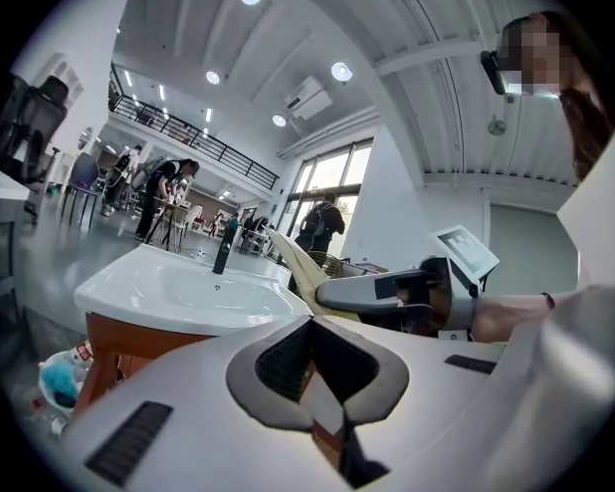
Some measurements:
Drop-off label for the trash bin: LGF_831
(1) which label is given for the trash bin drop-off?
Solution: LGF_831
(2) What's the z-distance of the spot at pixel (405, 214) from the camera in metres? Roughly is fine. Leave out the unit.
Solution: 2.2
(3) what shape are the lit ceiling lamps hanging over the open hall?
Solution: The hanging lamps look round.
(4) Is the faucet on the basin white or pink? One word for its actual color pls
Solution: Black
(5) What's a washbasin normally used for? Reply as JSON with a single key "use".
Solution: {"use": "washing hands and face"}
